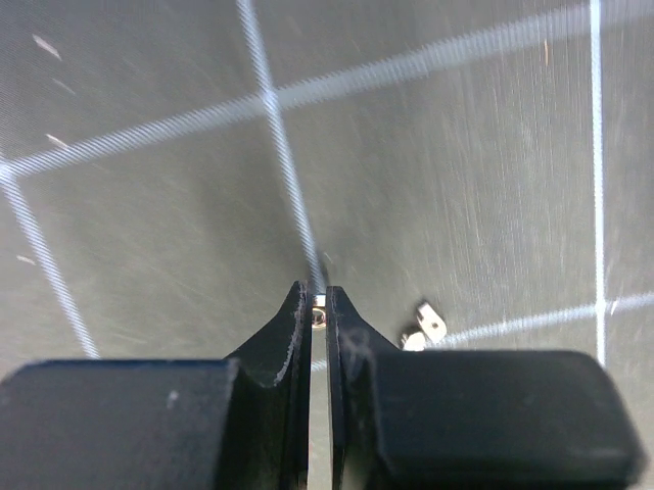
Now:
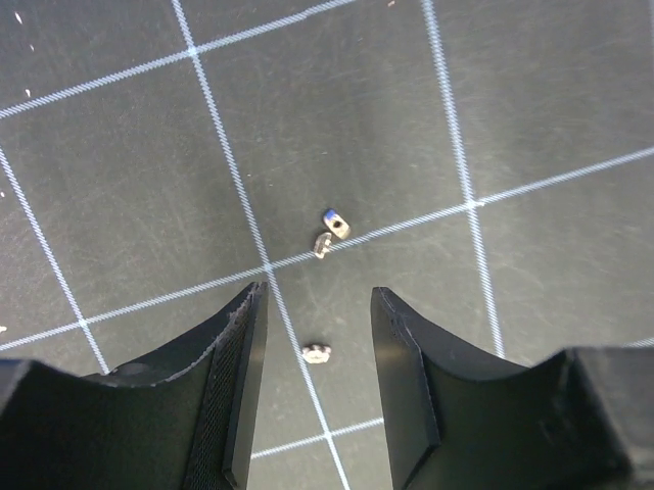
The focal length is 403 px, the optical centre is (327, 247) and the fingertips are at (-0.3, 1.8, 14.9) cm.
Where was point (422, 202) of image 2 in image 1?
[541, 297]
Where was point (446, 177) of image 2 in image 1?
[577, 271]
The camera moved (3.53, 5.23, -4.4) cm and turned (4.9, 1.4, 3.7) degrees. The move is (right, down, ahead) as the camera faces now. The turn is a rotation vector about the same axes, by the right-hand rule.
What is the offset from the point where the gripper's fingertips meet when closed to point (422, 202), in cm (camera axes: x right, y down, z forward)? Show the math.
Same point in image 1: (541, 297)
Lens distortion: small
Without the rotation = (541, 297) rotated by (-4.9, -1.4, -3.7) degrees = (535, 318)
Disparity in y = 318 - 202 = 116 px
Pixels from centre = 318 - 247 = 71 px
Depth = (focal length × move down - pixels from centre × move ahead) / disparity = (403 × 5.23 - 71 × (-4.4)) / 116 = (2107.69 - (-312.4)) / 116 = 2420.09 / 116 = 20.9 cm
Right of the camera = (x - centre x) × depth / focal length = (422 - 327) × 20.9 / 403 = 4.9 cm
Down from the camera = (y - centre y) × depth / focal length = (202 - 247) × 20.9 / 403 = -2.3 cm
From the fingertips = (right, down, depth) - fingertips = (4.9, -2.3, 20.9) - (-0.3, 1.8, 14.9) = (5.2, -4.1, 6.0) cm
Between the fingers? no
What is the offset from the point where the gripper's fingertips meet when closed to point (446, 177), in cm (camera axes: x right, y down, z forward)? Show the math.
Same point in image 1: (577, 271)
Lens distortion: small
Without the rotation = (577, 271) rotated by (-4.9, -1.4, -3.7) degrees = (567, 289)
Disparity in x = 567 - 446 = 121 px
Pixels from centre = 567 - 327 = 240 px
Depth = (focal length × move right - pixels from centre × move ahead) / disparity = (403 × 3.53 - 240 × (-4.4)) / 121 = (1422.59 - (-1056)) / 121 = 2478.59 / 121 = 20.5 cm
Right of the camera = (x - centre x) × depth / focal length = (446 - 327) × 20.5 / 403 = 6.1 cm
Down from the camera = (y - centre y) × depth / focal length = (177 - 247) × 20.5 / 403 = -3.6 cm
From the fingertips = (right, down, depth) - fingertips = (6.1, -3.6, 20.5) - (-0.3, 1.8, 14.9) = (6.4, -5.4, 5.6) cm
Between the fingers? no
